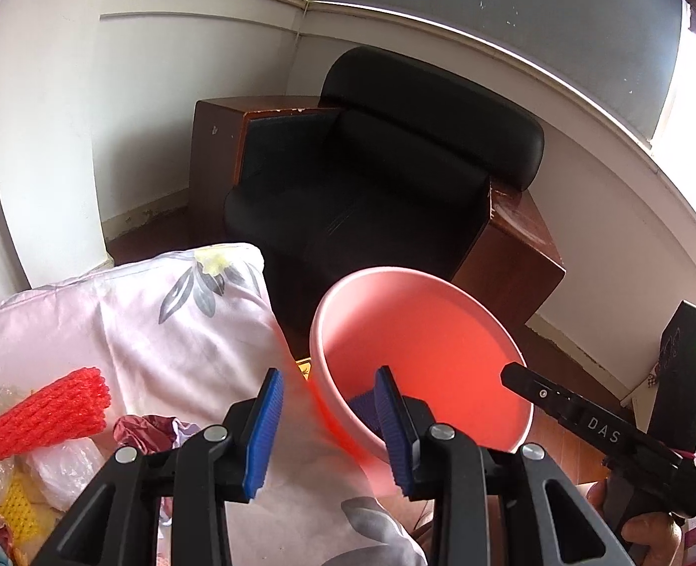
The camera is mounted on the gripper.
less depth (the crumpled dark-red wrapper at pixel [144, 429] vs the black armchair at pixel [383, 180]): the crumpled dark-red wrapper
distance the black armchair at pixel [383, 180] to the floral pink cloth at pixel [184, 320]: 0.843m
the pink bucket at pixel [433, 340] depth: 0.363m
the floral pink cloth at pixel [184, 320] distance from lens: 0.238m
